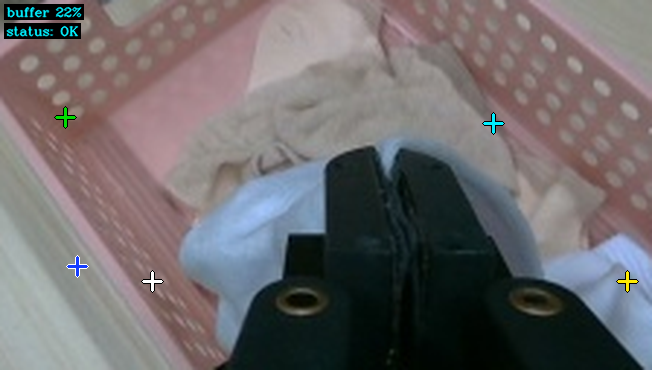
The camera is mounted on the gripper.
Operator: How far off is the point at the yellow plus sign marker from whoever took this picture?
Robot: 8.9 in
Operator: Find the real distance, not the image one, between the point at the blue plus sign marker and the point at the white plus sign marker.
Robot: 3.0 in
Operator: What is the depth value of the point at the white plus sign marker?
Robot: 10.7 in
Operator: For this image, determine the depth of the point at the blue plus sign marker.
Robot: 12.8 in
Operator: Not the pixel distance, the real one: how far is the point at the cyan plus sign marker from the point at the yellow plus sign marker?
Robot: 4.7 in
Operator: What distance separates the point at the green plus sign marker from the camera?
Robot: 12.9 in
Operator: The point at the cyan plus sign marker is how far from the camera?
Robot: 12.7 in
